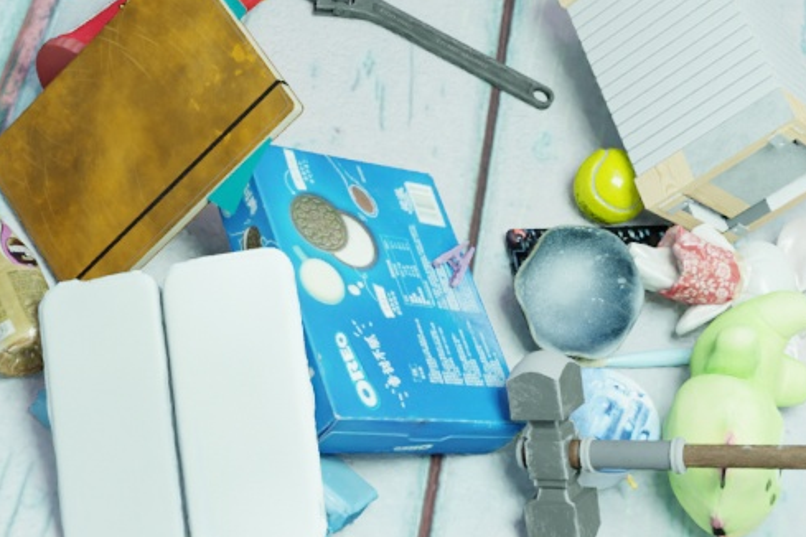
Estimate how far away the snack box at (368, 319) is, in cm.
113.2
